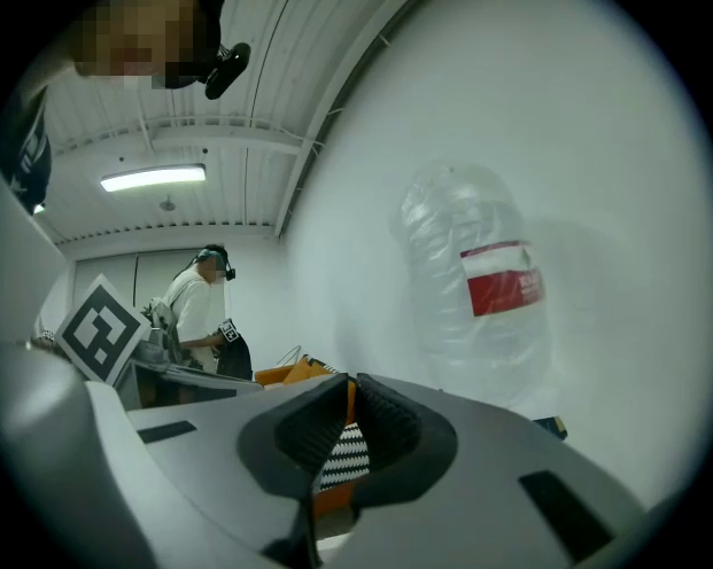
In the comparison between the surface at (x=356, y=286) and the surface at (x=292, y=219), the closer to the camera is the surface at (x=356, y=286).
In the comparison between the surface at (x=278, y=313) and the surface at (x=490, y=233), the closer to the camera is the surface at (x=490, y=233).
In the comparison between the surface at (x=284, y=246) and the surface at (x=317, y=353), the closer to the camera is the surface at (x=317, y=353).
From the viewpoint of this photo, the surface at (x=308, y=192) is 178 cm away.
